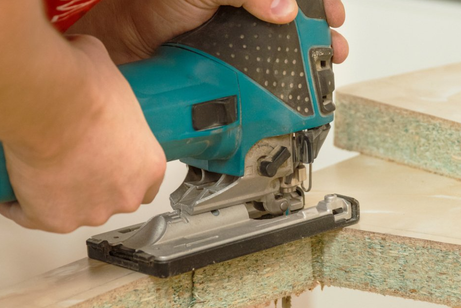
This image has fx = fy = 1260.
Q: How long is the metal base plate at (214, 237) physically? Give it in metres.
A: 0.160 m
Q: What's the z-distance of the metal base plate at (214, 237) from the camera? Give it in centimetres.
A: 73.7 cm
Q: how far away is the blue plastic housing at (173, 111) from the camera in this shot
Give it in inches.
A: 27.1 in
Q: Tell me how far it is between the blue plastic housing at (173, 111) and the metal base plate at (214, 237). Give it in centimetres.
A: 8.7 cm
